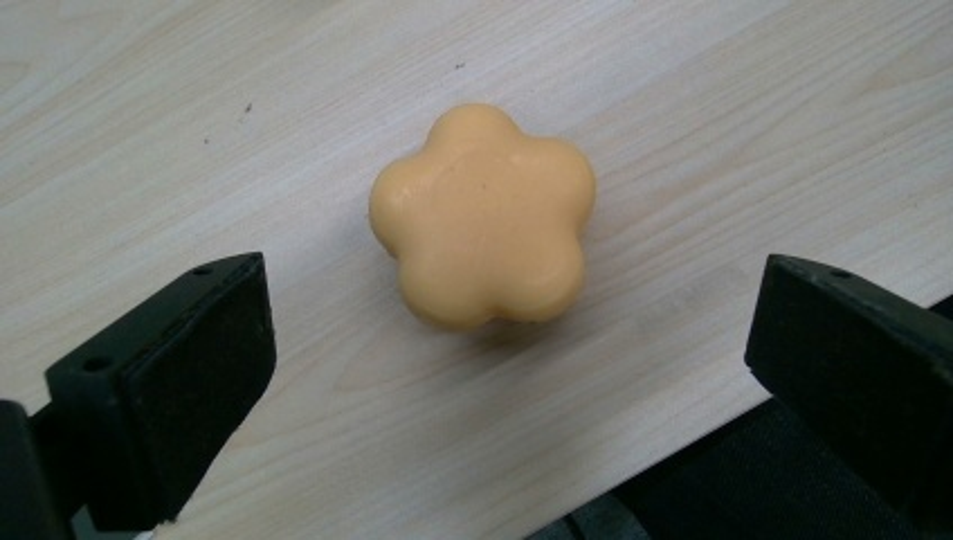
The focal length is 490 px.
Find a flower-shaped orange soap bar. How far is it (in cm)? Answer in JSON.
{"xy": [482, 203], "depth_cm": 12.8}
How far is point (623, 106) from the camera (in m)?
0.166
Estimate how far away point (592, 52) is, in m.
0.170
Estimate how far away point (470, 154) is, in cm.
13.1
